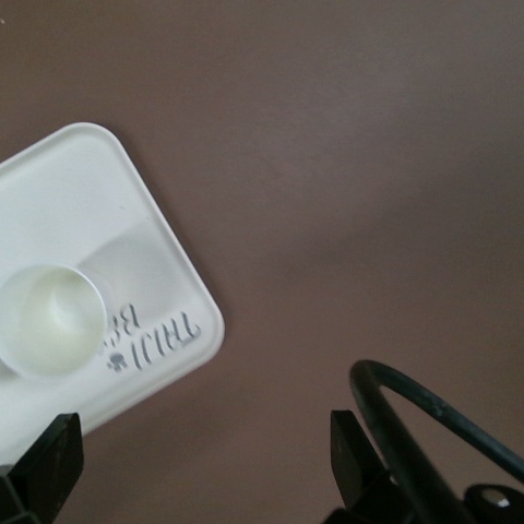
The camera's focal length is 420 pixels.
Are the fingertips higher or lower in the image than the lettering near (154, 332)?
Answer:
lower
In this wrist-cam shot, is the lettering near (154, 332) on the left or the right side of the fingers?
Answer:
left
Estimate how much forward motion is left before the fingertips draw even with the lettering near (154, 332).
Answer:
7.6 in
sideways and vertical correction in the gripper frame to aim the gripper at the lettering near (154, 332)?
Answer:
left: 2.1 in / down: 0.8 in
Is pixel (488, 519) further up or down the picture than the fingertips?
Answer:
down
